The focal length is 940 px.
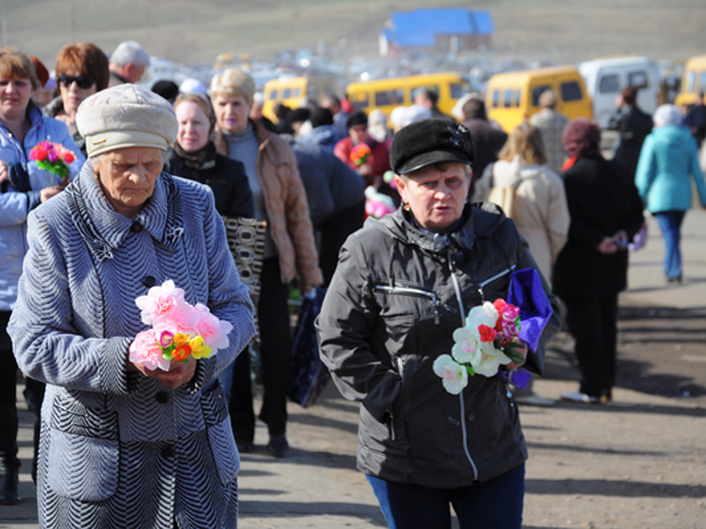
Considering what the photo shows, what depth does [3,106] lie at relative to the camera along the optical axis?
4293mm

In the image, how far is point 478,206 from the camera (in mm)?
3187

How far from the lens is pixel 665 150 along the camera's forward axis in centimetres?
1093

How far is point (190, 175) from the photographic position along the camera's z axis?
192 inches

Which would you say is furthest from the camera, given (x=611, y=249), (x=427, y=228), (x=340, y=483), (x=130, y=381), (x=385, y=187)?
(x=385, y=187)

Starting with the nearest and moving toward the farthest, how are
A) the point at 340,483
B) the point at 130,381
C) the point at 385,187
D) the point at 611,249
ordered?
1. the point at 130,381
2. the point at 340,483
3. the point at 611,249
4. the point at 385,187

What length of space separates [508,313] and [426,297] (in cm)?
26

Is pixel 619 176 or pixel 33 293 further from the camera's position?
pixel 619 176

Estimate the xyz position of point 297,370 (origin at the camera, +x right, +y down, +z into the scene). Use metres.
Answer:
(-0.34, 0.66, 5.85)

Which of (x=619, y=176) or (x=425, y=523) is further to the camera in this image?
(x=619, y=176)

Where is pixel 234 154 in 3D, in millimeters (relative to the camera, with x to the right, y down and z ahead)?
(-686, -636, 5395)

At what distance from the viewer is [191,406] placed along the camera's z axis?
266 centimetres

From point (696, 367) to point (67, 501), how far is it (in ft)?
22.1

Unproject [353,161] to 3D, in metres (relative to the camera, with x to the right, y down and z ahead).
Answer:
(0.01, -0.97, 8.74)

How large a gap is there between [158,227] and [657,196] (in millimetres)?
9412

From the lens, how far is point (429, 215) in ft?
9.59

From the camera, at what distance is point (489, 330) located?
2.71 metres

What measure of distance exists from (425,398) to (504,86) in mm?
29359

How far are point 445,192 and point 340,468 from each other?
3.01 meters

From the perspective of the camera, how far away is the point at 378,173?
904 cm

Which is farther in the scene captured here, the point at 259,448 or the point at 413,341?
the point at 259,448

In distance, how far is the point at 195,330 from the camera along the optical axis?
243cm

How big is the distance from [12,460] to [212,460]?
2.18m
